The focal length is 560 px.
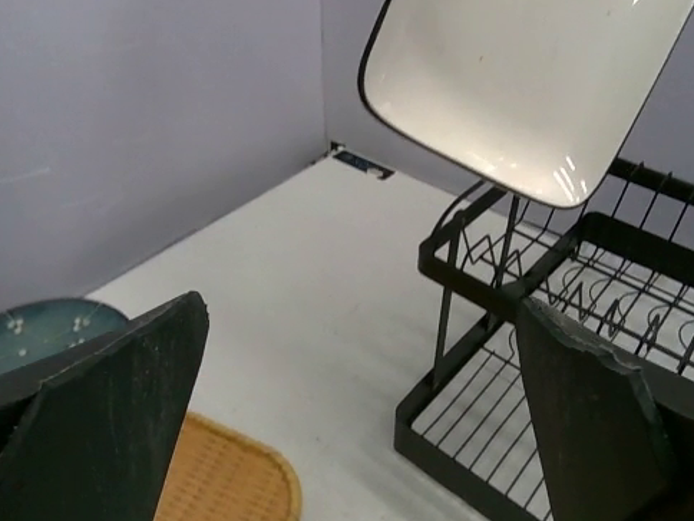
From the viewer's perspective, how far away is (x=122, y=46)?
0.645m

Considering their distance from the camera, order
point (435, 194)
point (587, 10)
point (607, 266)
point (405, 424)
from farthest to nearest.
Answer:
1. point (435, 194)
2. point (607, 266)
3. point (405, 424)
4. point (587, 10)

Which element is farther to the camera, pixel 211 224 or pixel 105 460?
pixel 211 224

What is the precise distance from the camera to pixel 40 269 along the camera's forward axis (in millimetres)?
689

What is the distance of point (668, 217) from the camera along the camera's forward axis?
0.683 meters

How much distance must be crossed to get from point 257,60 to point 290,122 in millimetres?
130

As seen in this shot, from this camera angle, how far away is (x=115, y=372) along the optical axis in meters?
0.103

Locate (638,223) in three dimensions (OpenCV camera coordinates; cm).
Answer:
(38.5, -4.9, 71.4)

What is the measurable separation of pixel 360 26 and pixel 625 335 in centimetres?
56.5

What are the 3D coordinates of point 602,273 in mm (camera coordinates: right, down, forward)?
(297, 15, 633)

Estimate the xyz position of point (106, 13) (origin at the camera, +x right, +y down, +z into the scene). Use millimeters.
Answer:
(-260, -268, 615)

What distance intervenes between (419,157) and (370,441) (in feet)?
1.613

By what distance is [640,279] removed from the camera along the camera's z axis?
68.7cm

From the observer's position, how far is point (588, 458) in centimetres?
9.6

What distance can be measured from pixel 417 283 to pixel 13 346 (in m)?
0.452

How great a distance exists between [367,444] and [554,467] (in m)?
0.436

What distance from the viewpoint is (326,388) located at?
581mm

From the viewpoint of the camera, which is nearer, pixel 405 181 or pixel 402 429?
pixel 402 429

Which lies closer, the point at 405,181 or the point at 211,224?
the point at 211,224

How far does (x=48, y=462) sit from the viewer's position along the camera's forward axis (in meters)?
0.084

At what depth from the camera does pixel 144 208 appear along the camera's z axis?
76.5 cm

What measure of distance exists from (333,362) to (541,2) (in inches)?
16.83

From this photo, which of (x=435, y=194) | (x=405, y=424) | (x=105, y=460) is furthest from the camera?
(x=435, y=194)
